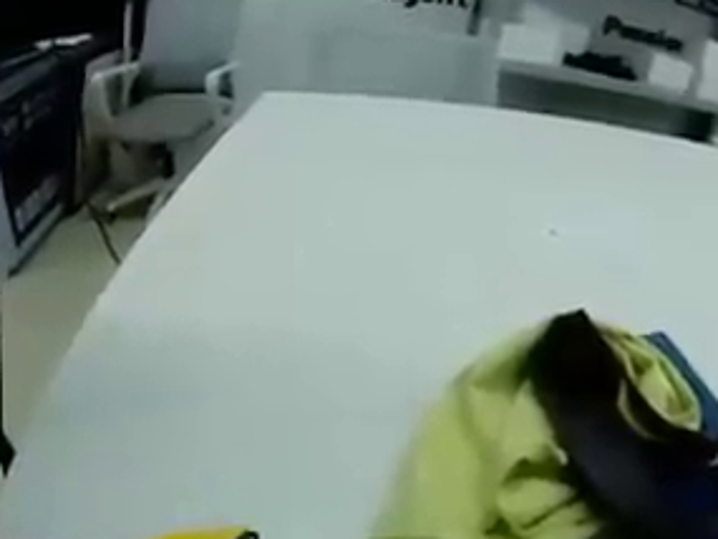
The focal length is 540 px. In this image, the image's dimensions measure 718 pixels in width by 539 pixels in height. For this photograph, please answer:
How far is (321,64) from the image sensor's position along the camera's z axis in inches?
46.18

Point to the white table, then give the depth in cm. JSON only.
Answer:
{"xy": [351, 245], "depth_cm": 56.5}

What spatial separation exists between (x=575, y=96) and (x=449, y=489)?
2.58 m

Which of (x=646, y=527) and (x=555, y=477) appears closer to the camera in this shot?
(x=646, y=527)

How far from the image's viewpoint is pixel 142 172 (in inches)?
89.69

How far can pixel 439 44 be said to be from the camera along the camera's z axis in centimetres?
116.6

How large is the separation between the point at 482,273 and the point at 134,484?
0.38 meters

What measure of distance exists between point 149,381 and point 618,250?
1.718 ft

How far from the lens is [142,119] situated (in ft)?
6.40

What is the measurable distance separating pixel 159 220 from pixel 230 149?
9.49 inches

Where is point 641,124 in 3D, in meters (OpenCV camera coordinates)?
(1.456, -0.805, 2.488)

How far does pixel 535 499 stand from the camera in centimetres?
27.9

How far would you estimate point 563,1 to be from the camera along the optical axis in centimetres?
241.5

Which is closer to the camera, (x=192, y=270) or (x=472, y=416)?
(x=472, y=416)

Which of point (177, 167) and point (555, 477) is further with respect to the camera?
point (177, 167)

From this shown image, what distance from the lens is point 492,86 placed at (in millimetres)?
1206

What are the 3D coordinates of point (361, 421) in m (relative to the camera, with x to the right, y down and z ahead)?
(-0.002, 0.103, 0.360)

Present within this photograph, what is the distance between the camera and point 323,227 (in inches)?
23.40
